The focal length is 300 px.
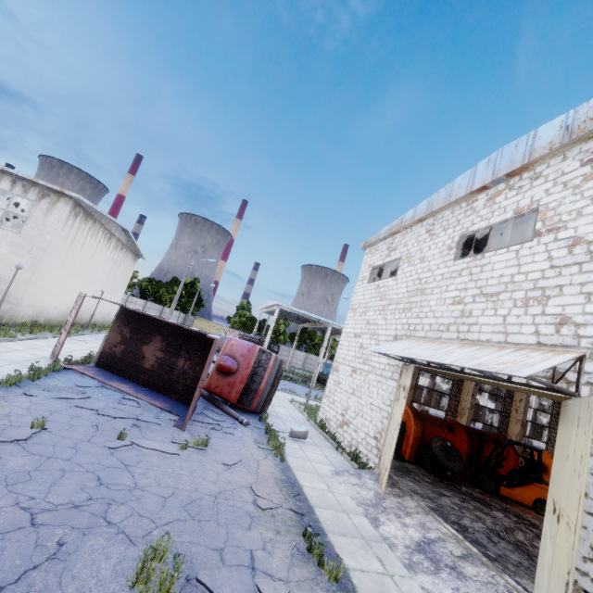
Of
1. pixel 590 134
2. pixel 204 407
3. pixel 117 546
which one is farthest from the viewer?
pixel 204 407

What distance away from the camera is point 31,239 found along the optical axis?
1641 cm

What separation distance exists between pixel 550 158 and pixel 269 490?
12.1m

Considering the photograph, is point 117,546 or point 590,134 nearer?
point 117,546

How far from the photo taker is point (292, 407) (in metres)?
19.5

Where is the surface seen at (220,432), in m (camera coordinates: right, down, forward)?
(-2.74, 4.86, 10.62)

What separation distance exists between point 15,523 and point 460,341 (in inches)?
421

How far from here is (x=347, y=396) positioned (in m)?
14.8

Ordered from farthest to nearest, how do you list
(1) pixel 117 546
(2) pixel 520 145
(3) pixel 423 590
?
(2) pixel 520 145
(3) pixel 423 590
(1) pixel 117 546

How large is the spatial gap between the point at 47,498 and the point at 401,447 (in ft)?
43.4

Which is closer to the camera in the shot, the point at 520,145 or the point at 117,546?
the point at 117,546

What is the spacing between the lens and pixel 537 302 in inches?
296

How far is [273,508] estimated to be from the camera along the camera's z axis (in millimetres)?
6828

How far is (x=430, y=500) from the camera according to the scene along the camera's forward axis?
9.35 meters

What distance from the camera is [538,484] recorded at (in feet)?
39.0

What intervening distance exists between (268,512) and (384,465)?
175 inches

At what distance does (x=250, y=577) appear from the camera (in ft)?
15.3

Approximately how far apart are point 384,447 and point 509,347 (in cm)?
555

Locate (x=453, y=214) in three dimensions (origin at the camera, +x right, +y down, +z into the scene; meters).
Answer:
(6.31, -3.29, 11.91)

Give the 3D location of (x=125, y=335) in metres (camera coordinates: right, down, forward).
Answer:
(-7.81, 1.80, 13.55)

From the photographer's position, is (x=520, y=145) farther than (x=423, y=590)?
Yes

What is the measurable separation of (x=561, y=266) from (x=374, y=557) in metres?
7.96

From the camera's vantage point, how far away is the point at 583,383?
6.07m
